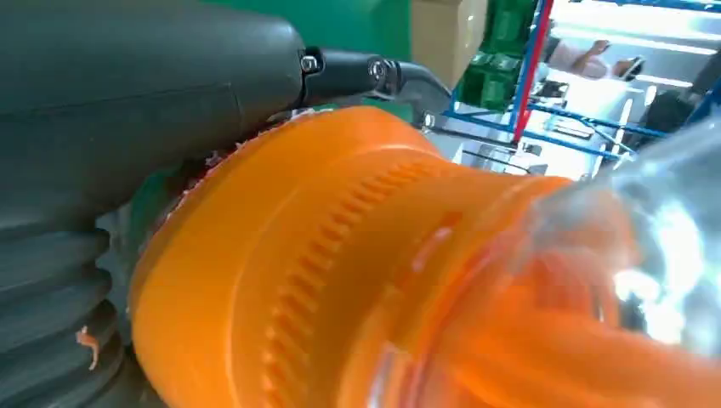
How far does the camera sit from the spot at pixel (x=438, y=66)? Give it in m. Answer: 0.84
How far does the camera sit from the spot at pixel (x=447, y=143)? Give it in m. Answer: 1.86
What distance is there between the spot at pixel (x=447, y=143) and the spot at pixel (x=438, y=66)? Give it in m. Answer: 1.05
